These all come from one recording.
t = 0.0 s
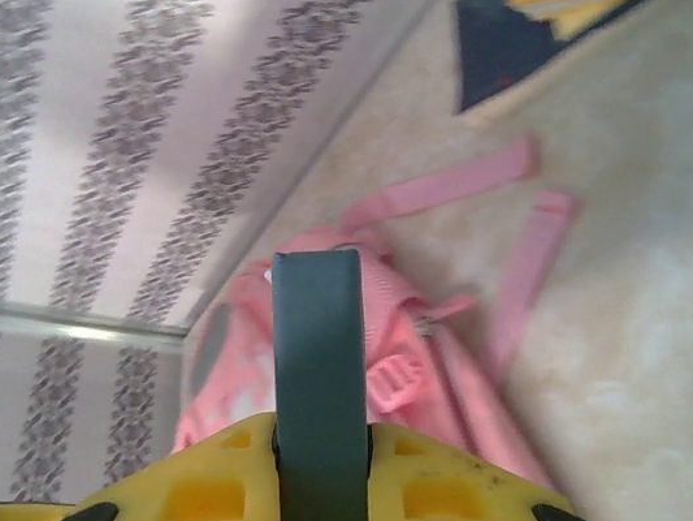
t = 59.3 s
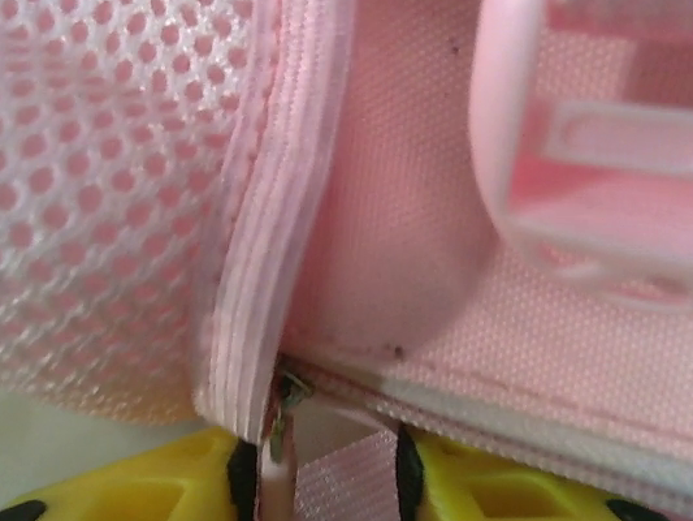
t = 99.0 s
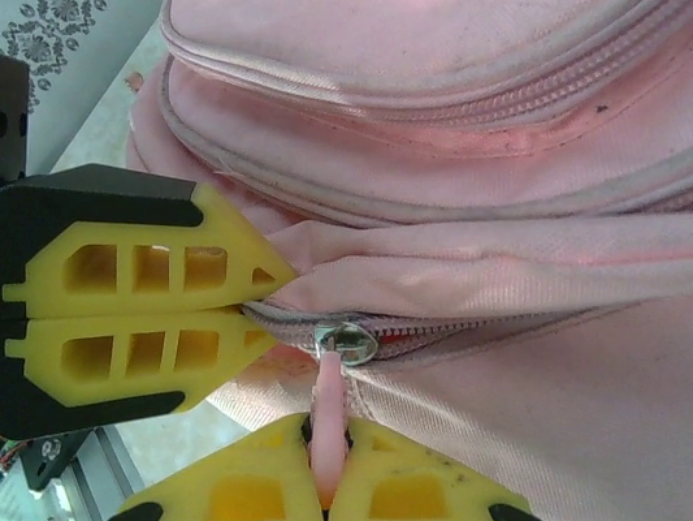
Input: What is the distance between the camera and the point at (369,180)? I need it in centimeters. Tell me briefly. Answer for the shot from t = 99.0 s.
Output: Approximately 12.6 cm.
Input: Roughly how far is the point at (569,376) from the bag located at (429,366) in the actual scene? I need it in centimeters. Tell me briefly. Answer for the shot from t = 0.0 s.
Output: About 8.0 cm, straight-line.
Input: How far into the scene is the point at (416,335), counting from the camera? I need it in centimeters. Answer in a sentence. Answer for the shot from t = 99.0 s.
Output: I'd estimate 11.0 cm.
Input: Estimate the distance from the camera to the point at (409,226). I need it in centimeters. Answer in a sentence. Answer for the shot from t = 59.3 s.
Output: It's about 6.4 cm away.
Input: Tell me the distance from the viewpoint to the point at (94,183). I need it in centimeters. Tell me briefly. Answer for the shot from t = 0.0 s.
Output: Maybe 65.6 cm.
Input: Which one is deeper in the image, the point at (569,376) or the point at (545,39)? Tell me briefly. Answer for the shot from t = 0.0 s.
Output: Probably the point at (545,39).
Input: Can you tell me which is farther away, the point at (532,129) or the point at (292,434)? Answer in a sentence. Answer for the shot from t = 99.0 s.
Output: My answer is the point at (532,129).
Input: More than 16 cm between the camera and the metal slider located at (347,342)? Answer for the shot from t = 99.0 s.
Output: No
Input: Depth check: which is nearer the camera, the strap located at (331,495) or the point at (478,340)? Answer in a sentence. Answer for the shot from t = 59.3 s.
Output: I'd say the point at (478,340).
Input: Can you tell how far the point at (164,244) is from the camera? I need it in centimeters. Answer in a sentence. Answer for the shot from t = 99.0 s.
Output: I'd estimate 10.5 cm.
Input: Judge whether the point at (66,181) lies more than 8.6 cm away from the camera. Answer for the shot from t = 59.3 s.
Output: No
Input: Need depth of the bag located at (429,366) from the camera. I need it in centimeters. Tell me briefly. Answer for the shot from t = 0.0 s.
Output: 31.9 cm, roughly.
